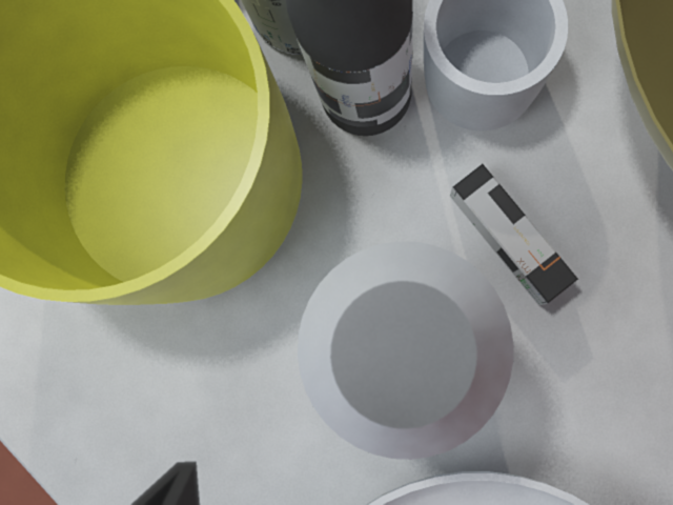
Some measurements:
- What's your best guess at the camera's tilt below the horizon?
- 81 degrees
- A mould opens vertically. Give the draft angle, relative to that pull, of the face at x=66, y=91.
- 4 degrees
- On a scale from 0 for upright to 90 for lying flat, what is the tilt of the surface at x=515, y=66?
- 90 degrees
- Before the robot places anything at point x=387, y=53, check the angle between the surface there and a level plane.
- 90 degrees
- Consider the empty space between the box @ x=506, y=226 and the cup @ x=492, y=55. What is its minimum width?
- 2.0 cm
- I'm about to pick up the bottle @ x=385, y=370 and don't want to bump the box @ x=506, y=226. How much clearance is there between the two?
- 2.8 cm
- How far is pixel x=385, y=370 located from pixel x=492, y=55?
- 22.6 cm
